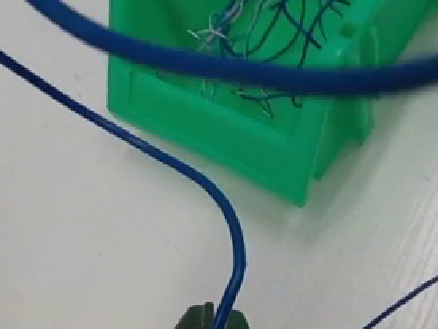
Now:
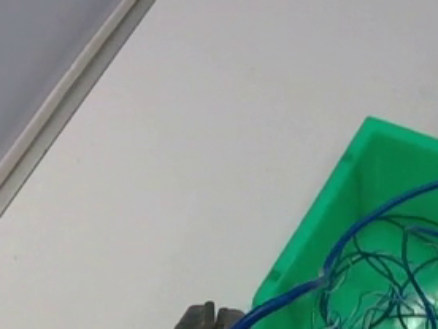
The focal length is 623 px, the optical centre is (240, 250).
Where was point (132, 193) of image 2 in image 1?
out of view
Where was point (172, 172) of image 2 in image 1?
out of view
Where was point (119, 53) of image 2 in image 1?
out of view
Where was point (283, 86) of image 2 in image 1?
out of view
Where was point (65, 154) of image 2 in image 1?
out of view
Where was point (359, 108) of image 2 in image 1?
out of view
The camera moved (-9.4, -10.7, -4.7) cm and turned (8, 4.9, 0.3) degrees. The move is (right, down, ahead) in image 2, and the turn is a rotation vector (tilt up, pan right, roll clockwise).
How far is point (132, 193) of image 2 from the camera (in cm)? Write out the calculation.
Same point in image 1: out of view, so can't triangulate
Depth: about 49.2 cm
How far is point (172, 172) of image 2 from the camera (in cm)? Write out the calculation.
Same point in image 1: out of view, so can't triangulate
Depth: about 49.6 cm
